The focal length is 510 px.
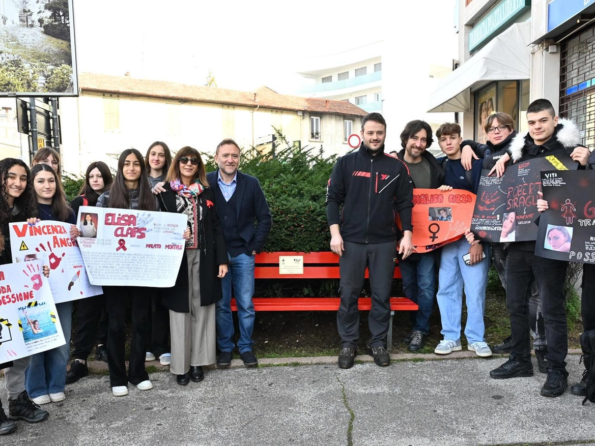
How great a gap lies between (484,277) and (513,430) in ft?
5.71

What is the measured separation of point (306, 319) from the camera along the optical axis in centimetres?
588

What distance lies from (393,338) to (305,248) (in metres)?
1.38

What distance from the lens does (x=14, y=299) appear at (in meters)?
3.28

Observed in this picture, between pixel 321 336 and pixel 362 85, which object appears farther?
pixel 362 85

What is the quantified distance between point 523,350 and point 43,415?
12.5 feet

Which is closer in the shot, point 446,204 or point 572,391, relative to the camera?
point 572,391

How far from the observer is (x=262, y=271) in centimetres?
507

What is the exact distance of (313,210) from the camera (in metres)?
5.14

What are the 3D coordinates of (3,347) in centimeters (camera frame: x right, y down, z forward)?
(-187, 79, 316)

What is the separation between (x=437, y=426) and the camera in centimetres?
351

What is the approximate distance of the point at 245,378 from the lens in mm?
4409

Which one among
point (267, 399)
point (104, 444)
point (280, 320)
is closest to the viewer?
point (104, 444)

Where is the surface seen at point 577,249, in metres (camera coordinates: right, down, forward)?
(2.01, 0.19, 3.77)

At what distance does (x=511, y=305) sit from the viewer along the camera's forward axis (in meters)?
4.32

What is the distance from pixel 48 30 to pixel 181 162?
4452mm

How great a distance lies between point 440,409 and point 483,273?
1.59 m

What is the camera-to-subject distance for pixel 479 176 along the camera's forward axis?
16.3 ft

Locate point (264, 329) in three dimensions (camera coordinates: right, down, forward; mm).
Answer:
(-371, 1186, 5672)

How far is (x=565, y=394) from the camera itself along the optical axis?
4011 mm

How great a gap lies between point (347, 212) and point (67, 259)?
7.94ft

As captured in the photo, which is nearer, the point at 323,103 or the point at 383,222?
the point at 383,222

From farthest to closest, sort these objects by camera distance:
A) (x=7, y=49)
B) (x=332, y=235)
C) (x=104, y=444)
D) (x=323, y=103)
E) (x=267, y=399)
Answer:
(x=323, y=103), (x=7, y=49), (x=332, y=235), (x=267, y=399), (x=104, y=444)
